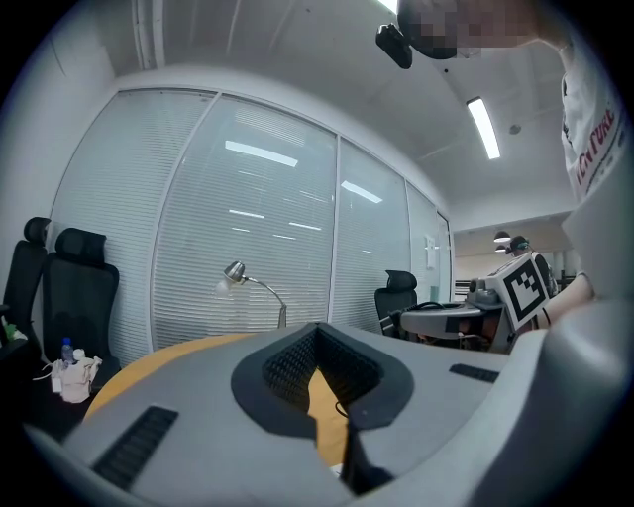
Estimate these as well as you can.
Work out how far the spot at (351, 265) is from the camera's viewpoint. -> 109.9 centimeters
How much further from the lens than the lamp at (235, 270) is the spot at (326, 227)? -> 60.8 centimeters
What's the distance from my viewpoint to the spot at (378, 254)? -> 126.1 centimeters
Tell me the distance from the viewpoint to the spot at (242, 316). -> 73.2 centimeters
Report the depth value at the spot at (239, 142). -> 78.2 centimeters
